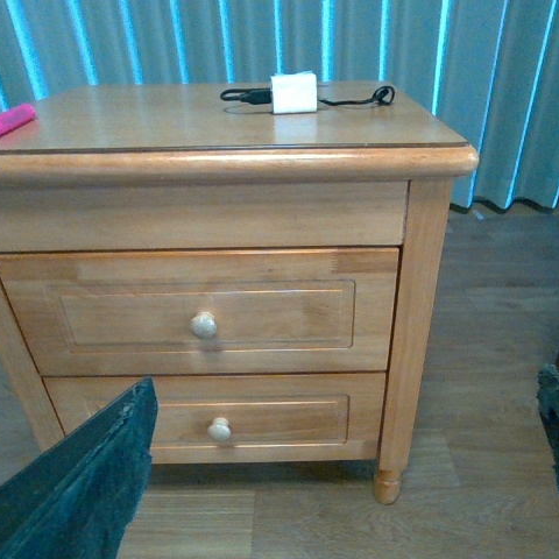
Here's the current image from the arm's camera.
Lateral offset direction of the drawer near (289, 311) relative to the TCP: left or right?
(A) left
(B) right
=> A
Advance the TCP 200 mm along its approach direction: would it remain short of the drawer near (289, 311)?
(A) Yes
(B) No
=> A
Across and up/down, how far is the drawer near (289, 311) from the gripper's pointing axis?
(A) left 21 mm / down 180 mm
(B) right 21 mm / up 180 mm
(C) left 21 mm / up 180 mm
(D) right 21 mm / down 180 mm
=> A
